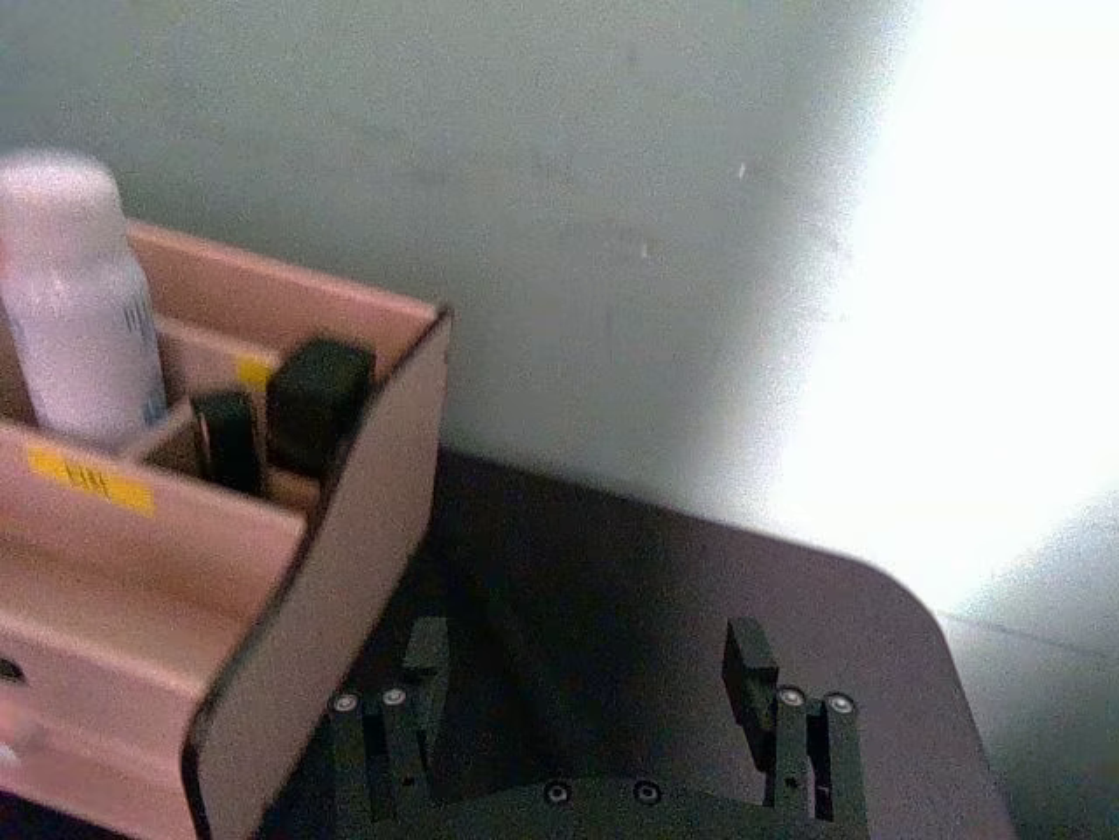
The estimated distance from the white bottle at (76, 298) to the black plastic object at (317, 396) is 8.8 centimetres.
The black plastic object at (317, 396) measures 3.2 centimetres across.
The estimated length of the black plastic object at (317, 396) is 5.0 centimetres.
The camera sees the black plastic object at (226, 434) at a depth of 25.1 centimetres.
